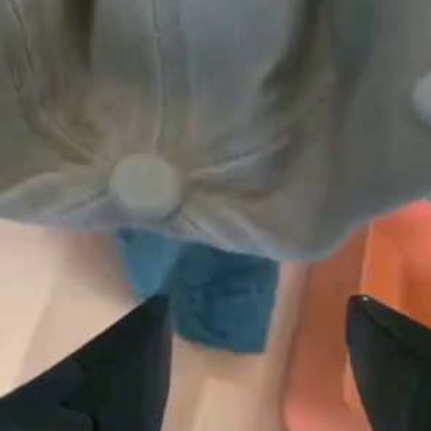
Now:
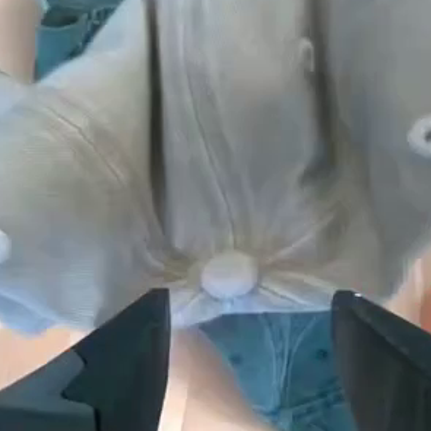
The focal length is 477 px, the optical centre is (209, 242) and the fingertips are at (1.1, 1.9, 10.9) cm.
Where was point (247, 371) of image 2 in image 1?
[136, 250]
